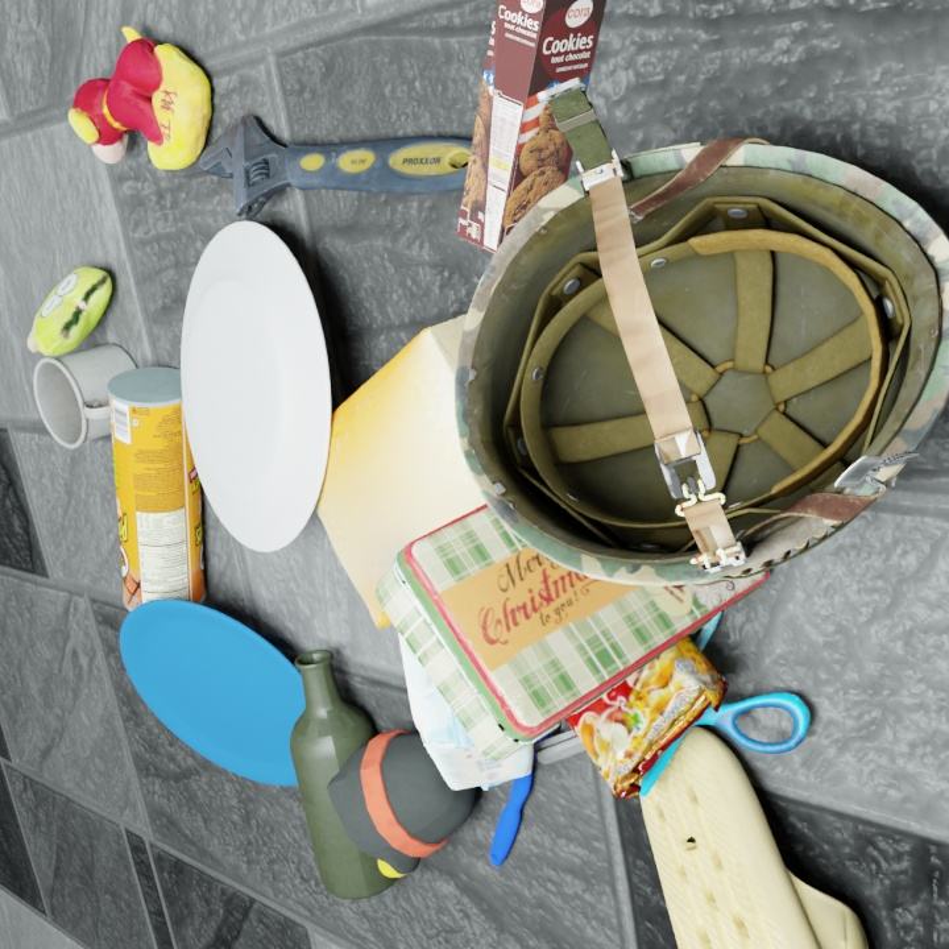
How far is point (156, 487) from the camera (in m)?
1.028
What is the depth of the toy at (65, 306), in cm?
108.3
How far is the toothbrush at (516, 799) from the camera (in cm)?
88.7
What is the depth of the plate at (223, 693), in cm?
109.2
